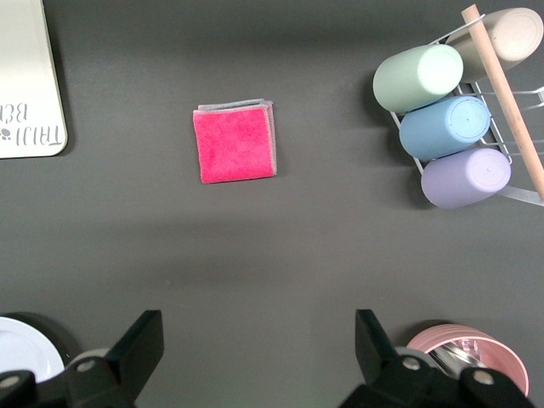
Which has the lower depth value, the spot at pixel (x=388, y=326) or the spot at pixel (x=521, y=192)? spot at pixel (x=521, y=192)
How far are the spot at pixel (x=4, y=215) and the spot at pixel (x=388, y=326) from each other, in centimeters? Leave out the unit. 71.0
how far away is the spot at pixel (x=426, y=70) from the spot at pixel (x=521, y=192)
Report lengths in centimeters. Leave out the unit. 21.7
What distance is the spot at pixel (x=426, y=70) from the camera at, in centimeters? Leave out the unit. 35.1
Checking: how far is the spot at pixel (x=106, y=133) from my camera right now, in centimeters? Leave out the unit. 53.6
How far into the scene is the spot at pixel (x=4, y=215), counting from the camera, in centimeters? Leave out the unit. 57.3
